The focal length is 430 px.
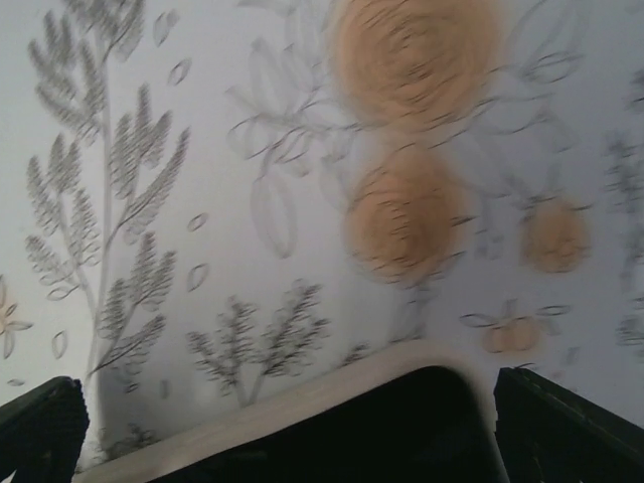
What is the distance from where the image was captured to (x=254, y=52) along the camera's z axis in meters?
0.098

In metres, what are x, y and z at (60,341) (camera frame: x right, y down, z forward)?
(-0.063, 0.024, 0.099)

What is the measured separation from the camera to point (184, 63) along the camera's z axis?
9.7cm

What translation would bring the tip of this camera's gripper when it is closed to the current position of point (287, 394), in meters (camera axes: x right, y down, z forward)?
(-0.002, 0.004, 0.013)

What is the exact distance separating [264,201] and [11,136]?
0.060 m

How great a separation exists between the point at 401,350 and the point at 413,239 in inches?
1.10

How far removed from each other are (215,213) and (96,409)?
5.7 cm

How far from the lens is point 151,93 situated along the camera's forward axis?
96 millimetres

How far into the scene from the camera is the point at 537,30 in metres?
0.107

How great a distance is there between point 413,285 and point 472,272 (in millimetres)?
15

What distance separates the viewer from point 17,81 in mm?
92

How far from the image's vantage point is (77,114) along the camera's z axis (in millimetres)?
94

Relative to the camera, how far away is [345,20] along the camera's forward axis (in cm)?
10.1

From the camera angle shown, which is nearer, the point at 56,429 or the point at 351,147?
the point at 56,429

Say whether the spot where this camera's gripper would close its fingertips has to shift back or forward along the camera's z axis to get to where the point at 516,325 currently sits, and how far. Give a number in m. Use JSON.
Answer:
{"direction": "forward", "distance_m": 0.019}

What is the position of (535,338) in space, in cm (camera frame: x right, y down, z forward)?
(5.4, 2.5, 11.5)

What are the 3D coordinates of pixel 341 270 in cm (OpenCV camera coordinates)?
(0.5, 0.7, 10.6)

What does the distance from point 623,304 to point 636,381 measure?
0.022m

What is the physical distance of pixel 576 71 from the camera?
4.30 inches

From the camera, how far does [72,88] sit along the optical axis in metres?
0.094

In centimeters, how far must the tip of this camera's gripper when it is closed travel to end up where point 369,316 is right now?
2.8

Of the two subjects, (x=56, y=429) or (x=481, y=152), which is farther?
(x=481, y=152)

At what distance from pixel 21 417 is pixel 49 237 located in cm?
4.3

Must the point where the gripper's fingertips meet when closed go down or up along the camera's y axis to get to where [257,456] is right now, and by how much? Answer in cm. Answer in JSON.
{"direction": "down", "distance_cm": 1.8}

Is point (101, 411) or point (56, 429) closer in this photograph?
point (56, 429)
